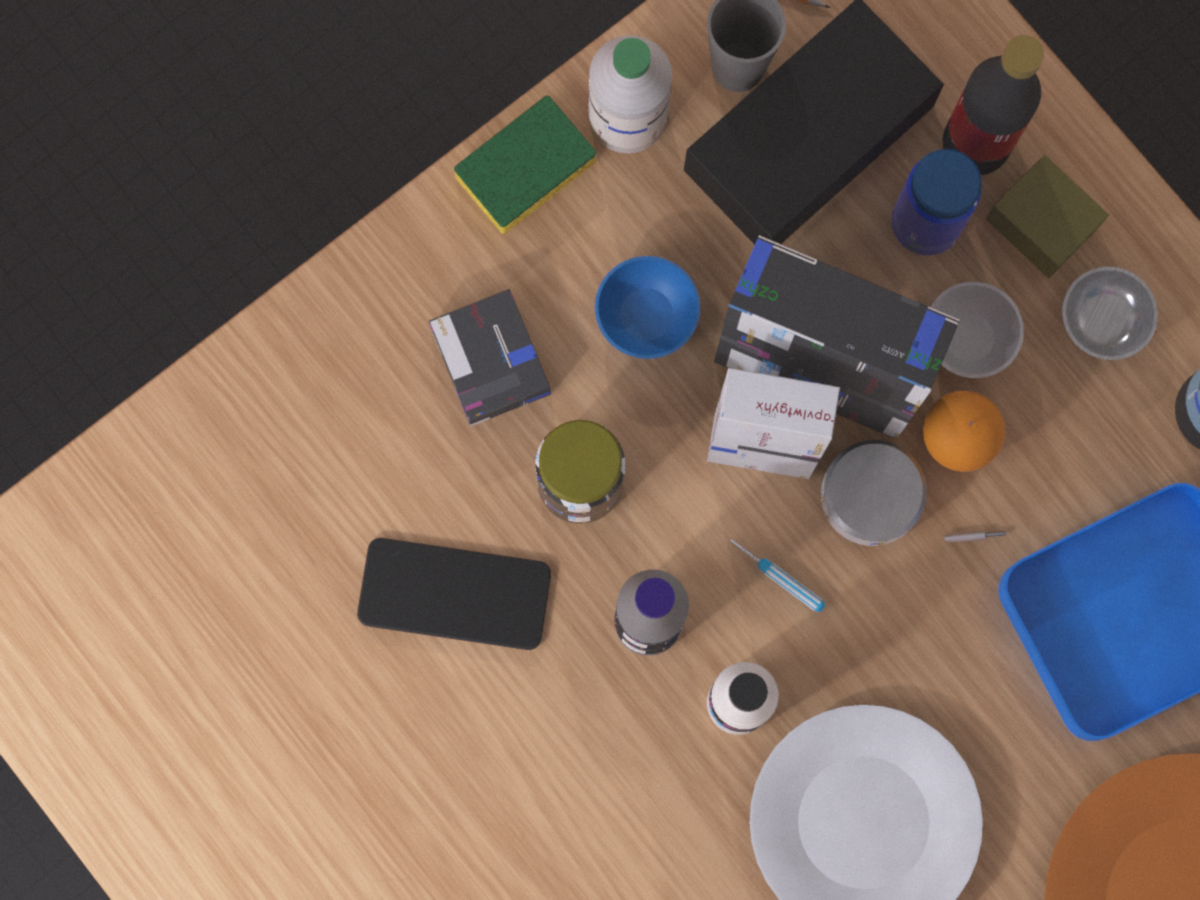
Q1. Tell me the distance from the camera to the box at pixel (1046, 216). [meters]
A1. 2.10

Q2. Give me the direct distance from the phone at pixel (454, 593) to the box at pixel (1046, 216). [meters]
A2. 0.58

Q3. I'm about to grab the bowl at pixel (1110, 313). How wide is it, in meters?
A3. 0.08

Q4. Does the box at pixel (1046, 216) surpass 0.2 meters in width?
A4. no

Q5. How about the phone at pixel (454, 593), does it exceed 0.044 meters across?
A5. yes

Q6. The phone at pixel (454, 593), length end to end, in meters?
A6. 0.15

